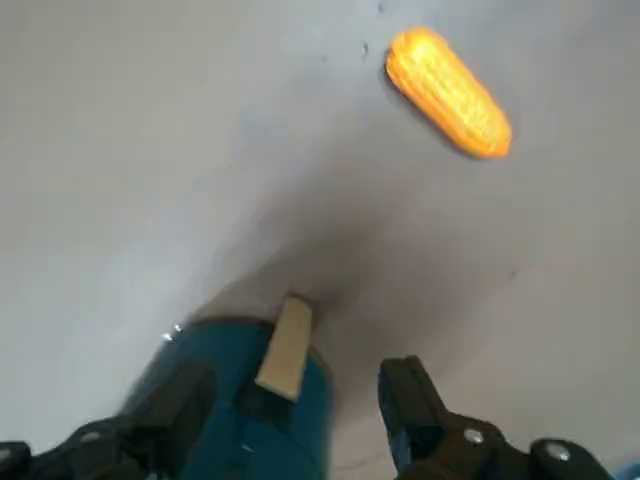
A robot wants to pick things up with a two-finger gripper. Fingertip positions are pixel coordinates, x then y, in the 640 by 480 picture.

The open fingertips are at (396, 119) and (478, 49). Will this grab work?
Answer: Yes

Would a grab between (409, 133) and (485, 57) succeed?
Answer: Yes

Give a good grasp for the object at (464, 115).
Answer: [[420, 128], [478, 66]]

